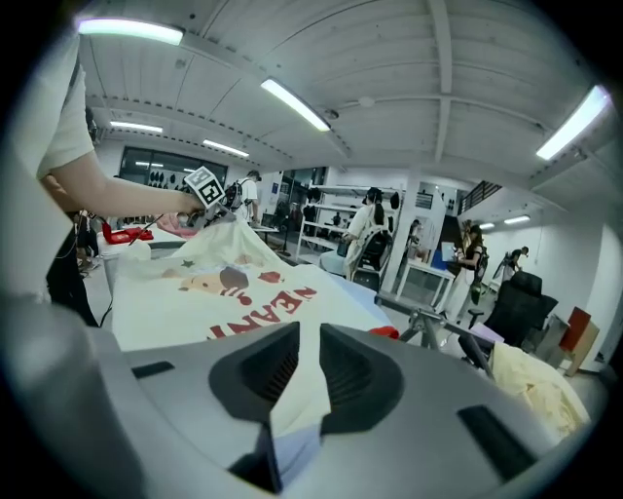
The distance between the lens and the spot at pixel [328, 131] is 231.2 centimeters.
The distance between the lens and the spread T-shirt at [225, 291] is 22.9 centimeters.
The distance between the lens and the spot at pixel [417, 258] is 241.0 centimeters.
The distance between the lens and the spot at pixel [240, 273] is 29.4 centimeters.
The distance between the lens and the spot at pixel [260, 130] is 257.4 centimeters.
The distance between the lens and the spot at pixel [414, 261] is 231.5 centimeters.
